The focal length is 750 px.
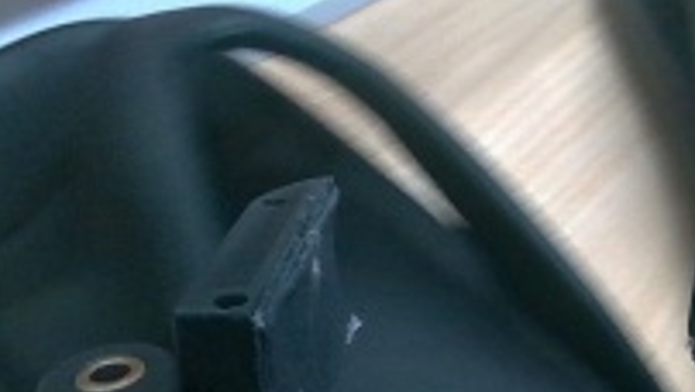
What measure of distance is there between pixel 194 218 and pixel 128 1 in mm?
176

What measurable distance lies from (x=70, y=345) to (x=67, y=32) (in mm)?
110

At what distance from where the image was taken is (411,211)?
188 mm

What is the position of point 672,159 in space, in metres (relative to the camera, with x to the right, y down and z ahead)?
(0.114, -0.013, 0.249)

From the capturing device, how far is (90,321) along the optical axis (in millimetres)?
173

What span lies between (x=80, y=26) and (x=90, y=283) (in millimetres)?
100

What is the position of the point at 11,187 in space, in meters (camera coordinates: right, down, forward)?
(-0.085, -0.002, 0.205)

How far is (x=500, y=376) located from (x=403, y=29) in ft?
0.600

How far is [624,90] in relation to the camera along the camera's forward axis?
0.912 feet

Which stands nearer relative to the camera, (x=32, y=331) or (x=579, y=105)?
(x=32, y=331)

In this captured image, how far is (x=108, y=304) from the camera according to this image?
0.565 ft

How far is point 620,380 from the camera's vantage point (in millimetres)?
150

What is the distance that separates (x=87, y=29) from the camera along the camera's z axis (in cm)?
24.2

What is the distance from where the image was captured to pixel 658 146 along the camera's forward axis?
0.255 meters

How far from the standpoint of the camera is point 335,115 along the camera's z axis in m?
0.252

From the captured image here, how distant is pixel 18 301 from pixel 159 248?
0.058 m

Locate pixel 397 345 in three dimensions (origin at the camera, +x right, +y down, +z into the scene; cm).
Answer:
(1.1, 3.3, 16.2)

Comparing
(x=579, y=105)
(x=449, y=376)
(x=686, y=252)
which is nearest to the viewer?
(x=449, y=376)

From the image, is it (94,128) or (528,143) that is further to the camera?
(528,143)

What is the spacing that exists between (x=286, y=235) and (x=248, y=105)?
5.17 inches

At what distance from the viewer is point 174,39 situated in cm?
18.1

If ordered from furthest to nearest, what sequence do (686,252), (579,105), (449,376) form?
(579,105) > (686,252) > (449,376)

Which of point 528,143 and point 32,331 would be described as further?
point 528,143
